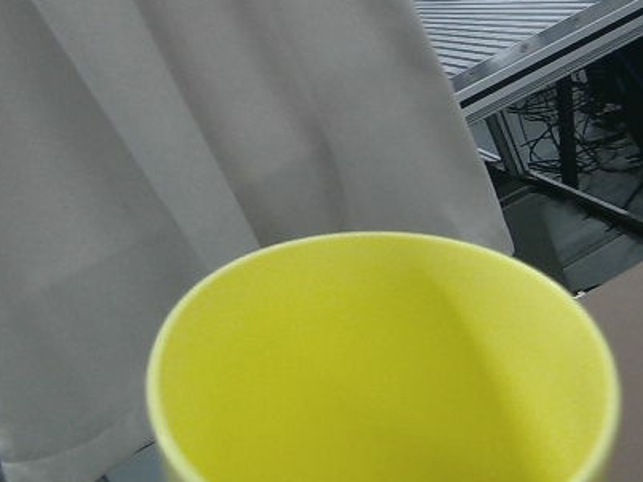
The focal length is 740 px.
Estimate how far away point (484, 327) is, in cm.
14.4
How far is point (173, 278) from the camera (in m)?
0.932
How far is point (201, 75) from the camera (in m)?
0.882
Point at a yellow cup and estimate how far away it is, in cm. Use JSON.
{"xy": [347, 377], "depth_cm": 15.6}
